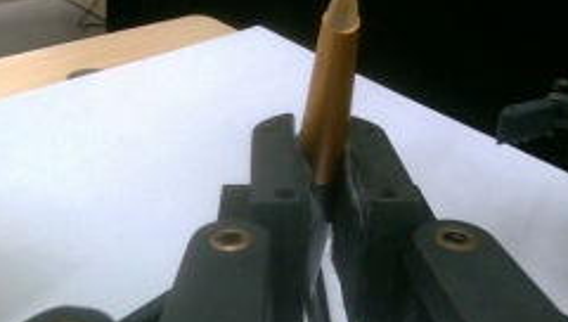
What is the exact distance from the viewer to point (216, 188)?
39.1 centimetres

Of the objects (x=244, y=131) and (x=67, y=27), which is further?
(x=67, y=27)

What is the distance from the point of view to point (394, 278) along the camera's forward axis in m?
0.082

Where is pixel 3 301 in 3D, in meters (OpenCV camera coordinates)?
(-0.150, 0.075, 0.274)

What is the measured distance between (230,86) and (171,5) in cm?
115.0

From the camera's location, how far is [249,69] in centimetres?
56.9

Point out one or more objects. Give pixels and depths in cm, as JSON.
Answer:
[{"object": "brush", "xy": [332, 79], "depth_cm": 8.8}]

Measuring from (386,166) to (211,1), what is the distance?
1.500 metres

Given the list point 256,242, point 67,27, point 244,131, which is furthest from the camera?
point 67,27

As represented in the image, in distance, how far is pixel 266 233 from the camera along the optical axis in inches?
2.90

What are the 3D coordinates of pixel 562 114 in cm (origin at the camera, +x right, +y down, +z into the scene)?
(17.9, -3.0, 33.4)

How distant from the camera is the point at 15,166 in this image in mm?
358

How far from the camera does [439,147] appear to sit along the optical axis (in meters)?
0.516

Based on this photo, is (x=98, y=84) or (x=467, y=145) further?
(x=467, y=145)

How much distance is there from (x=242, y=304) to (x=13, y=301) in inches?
10.40

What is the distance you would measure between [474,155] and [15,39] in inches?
70.00

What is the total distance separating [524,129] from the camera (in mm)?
334

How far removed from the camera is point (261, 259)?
6.8 centimetres
